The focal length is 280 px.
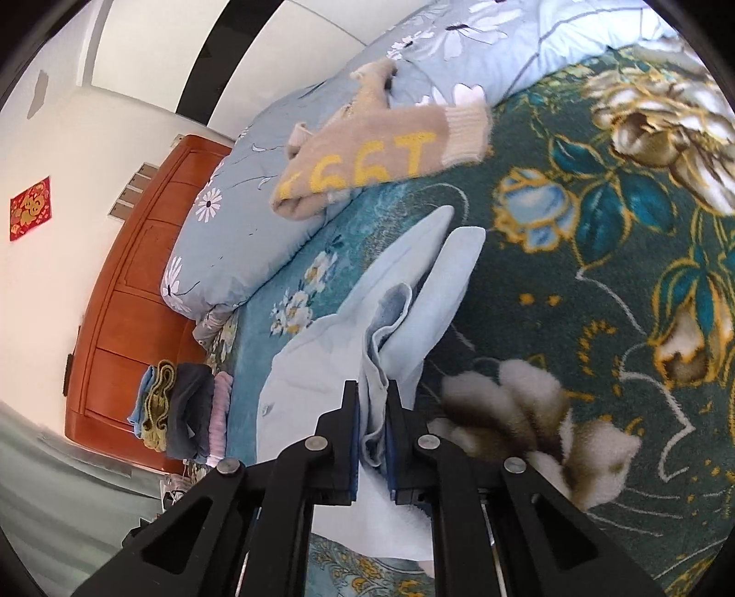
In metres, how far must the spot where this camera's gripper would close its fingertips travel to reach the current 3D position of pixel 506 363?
0.092

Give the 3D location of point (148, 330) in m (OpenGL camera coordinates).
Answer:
(-0.898, -0.058, -0.901)

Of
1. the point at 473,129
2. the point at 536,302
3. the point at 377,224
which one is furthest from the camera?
the point at 377,224

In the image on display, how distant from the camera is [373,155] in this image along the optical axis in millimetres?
314

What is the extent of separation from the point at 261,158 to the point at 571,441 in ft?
4.025

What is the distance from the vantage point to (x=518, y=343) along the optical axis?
15.7 centimetres

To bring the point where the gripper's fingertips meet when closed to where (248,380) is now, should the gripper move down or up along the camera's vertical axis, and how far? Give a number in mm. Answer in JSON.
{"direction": "down", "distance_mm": 97}

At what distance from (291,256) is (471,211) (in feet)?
1.276

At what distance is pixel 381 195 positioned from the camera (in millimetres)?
344

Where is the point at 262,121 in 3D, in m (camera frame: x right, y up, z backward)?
(-0.505, 0.935, -1.050)

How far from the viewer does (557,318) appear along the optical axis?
0.460 feet

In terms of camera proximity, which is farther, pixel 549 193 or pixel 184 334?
pixel 184 334

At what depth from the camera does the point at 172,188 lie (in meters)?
1.092

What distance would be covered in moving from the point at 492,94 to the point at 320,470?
34.2 cm

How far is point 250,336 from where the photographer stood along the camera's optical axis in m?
0.619

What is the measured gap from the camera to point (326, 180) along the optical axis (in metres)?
0.349

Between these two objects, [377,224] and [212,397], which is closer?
[377,224]

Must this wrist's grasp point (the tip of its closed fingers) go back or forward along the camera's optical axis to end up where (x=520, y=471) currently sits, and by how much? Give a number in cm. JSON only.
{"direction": "back", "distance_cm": 6.6}

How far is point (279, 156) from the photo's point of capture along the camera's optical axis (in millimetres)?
948

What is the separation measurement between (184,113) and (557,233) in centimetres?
224.3

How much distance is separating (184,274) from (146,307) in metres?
0.322

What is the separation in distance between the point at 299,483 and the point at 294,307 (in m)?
0.416

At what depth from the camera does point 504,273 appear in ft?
0.591

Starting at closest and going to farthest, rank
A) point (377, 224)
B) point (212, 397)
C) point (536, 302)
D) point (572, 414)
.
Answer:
point (572, 414), point (536, 302), point (377, 224), point (212, 397)

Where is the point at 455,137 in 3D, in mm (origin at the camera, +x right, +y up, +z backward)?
(94, 189, -245)

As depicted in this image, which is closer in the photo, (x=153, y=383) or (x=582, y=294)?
(x=582, y=294)

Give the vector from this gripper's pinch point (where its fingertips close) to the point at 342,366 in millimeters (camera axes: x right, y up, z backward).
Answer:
(-22, -6, -108)
